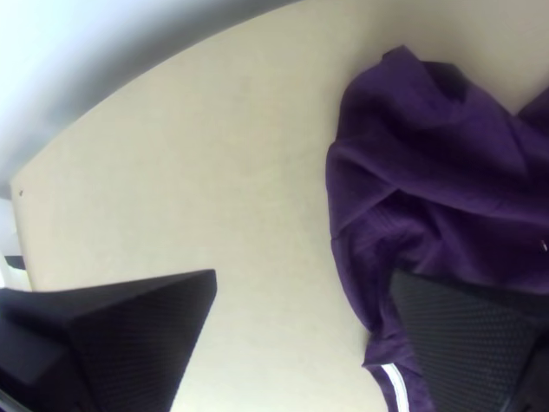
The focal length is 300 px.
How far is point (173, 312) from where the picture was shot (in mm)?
80

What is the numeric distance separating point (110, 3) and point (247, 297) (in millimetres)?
435

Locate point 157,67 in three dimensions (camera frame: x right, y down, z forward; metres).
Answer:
(-0.115, -0.132, 0.251)

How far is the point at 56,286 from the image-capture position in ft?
0.789

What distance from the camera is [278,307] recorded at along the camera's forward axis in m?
0.212

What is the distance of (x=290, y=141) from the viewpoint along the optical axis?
0.738ft

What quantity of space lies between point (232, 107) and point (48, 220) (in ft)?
0.745

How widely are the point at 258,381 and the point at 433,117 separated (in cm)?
24.1

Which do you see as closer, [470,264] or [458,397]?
[458,397]

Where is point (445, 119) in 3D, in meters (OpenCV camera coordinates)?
(0.124, -0.064, 0.186)

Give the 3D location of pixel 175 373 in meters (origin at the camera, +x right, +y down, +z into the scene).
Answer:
(-0.032, 0.052, 0.080)

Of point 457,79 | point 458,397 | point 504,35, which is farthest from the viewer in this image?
point 504,35

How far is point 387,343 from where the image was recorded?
0.186 metres

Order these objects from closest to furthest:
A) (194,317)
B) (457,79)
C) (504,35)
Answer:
(194,317) < (457,79) < (504,35)

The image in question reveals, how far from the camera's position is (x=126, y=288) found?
0.224 feet

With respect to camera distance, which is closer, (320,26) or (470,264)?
(470,264)

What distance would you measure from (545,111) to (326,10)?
23.8 cm

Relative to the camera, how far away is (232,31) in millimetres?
245

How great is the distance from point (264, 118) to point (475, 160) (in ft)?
0.553

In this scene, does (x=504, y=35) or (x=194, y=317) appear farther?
(x=504, y=35)

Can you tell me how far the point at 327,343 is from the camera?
0.672ft

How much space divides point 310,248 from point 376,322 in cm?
7.2

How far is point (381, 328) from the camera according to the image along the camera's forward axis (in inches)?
7.45
